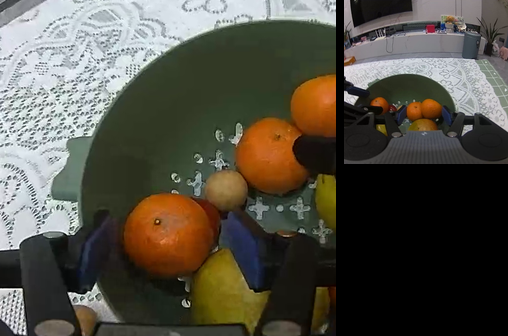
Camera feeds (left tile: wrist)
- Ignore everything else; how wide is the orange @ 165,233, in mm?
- 44 mm
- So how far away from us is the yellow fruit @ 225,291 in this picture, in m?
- 0.16 m
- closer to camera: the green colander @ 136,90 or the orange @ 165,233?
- the orange
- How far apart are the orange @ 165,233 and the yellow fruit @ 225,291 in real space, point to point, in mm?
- 38 mm
